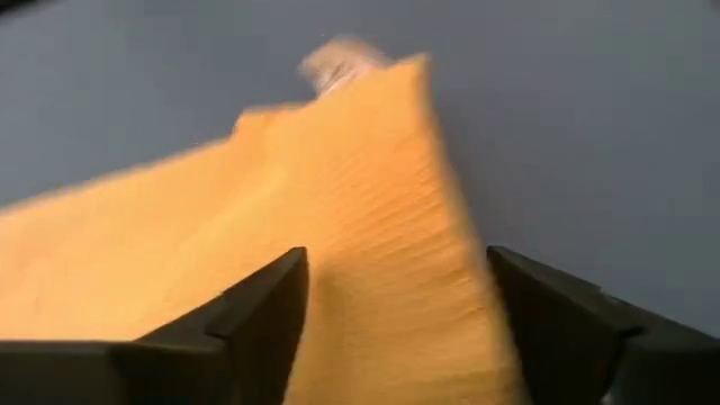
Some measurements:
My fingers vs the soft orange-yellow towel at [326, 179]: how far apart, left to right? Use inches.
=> Left: 1.0 inches.
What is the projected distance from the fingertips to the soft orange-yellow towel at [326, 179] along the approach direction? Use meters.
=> 0.046 meters.
